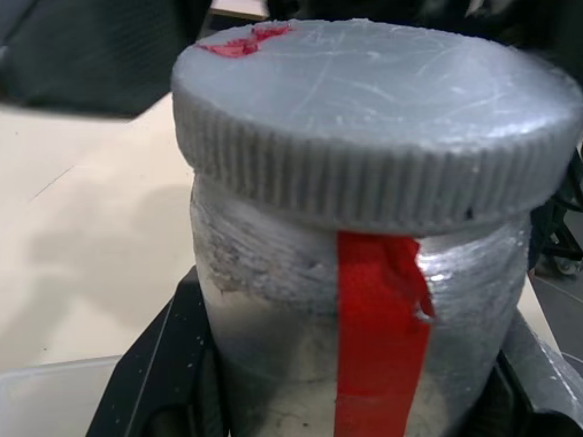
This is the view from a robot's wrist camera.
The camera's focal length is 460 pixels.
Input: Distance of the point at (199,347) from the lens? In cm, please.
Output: 6.4
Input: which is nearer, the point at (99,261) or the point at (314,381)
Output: point at (314,381)
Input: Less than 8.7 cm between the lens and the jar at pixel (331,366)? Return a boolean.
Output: true
